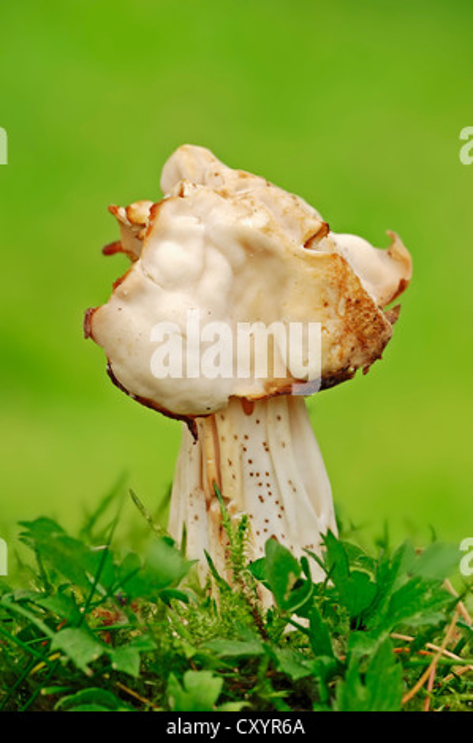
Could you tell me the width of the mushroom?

About 1.8 in across.

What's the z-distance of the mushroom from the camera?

9.7 in.

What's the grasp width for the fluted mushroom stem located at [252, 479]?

Around 1.1 in, I'd say.

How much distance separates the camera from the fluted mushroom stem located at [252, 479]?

10.0 in.

